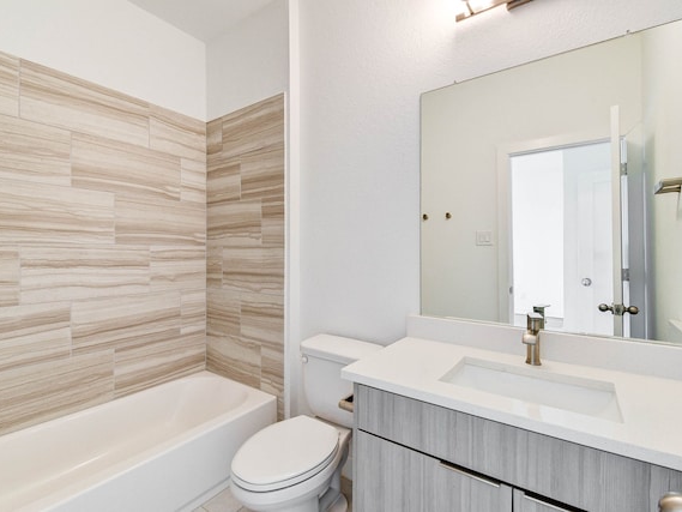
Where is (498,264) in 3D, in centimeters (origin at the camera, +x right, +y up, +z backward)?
(64, -3, -141)

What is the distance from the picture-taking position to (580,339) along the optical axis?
120 centimetres

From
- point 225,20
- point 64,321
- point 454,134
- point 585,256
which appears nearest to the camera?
point 585,256

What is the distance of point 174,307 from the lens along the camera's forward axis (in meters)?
2.24

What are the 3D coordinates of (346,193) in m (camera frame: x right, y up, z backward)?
(0.03, 0.33, -1.80)

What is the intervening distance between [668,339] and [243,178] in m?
2.11

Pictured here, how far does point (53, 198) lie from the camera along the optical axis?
1718 mm

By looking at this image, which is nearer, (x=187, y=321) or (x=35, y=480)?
(x=35, y=480)

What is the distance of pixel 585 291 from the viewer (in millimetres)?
1212

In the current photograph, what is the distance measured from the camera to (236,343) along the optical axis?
2.23m

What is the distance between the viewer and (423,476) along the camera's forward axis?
101cm

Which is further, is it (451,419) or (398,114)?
(398,114)

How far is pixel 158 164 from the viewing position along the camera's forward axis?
215 cm

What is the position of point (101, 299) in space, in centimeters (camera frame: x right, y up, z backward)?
(-134, -24, -190)

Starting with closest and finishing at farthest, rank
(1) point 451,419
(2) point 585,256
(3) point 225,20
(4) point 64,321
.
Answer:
(1) point 451,419 → (2) point 585,256 → (4) point 64,321 → (3) point 225,20

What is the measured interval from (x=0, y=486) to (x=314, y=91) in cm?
241

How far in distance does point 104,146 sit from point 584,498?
247cm

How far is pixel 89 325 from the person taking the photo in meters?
1.85

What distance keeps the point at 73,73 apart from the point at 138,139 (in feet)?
1.35

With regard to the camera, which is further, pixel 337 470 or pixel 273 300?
pixel 273 300

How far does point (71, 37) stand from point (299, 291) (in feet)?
5.89

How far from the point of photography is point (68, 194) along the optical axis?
1772 mm

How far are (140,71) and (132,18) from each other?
29cm
